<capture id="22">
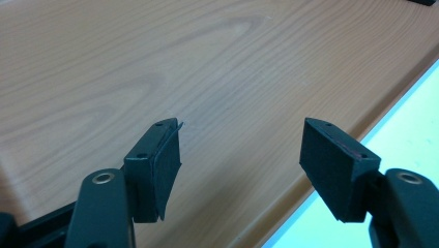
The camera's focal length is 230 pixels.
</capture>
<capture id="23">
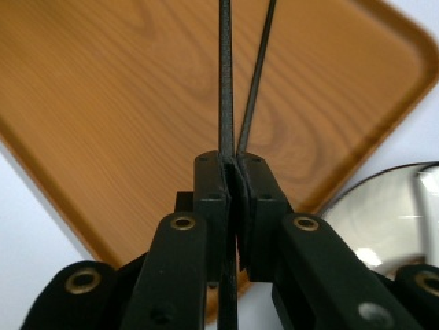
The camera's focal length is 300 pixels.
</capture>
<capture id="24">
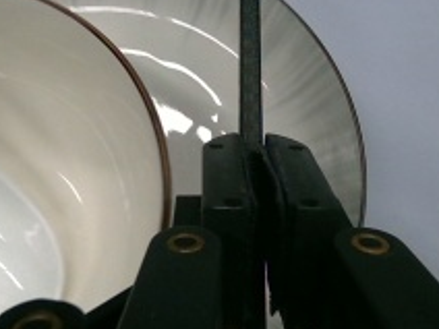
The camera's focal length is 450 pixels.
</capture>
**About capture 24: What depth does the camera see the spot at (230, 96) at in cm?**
17.3 centimeters

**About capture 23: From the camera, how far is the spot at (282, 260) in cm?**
7.6 centimeters

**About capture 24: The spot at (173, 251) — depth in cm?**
7.0 centimeters

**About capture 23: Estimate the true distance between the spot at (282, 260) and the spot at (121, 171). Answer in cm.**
13.1 centimeters

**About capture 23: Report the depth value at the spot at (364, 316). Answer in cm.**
4.8 centimeters

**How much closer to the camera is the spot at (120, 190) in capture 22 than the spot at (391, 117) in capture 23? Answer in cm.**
14.4 centimeters

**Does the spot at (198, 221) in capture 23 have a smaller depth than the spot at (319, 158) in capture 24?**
yes

